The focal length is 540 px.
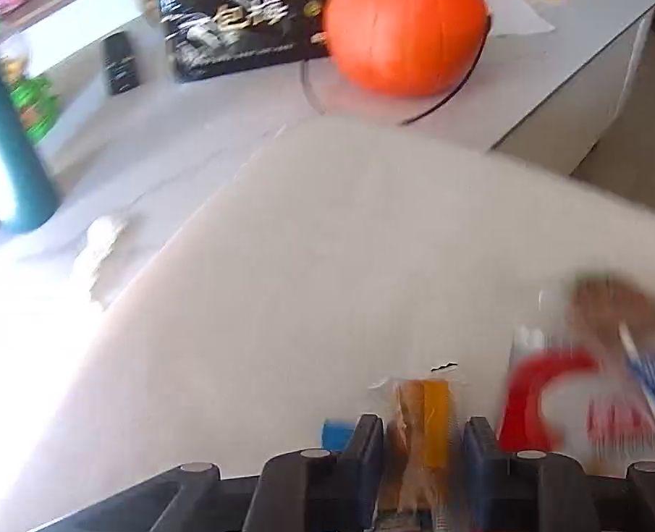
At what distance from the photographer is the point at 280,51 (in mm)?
552

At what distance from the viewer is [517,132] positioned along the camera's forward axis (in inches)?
18.79

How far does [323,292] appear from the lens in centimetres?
21.3

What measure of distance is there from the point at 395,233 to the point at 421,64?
10.28 inches

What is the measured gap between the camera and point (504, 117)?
0.476 meters

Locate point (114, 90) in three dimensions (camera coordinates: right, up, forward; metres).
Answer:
(-0.253, 0.203, 0.574)

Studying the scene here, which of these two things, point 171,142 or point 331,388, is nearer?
point 331,388

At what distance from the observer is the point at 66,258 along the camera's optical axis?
16.22 inches

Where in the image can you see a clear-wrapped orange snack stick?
(423, 438)

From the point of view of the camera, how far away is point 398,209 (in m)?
0.238

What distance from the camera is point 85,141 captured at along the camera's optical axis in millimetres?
519

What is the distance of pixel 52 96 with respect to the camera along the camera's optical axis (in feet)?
1.866

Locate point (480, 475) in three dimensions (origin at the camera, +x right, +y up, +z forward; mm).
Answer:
(27, -38, 90)

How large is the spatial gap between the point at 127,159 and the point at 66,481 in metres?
0.374

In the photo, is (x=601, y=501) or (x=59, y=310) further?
(x=59, y=310)

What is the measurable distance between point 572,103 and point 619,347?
1.690 ft

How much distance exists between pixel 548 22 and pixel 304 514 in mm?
707

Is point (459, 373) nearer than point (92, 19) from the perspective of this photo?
Yes
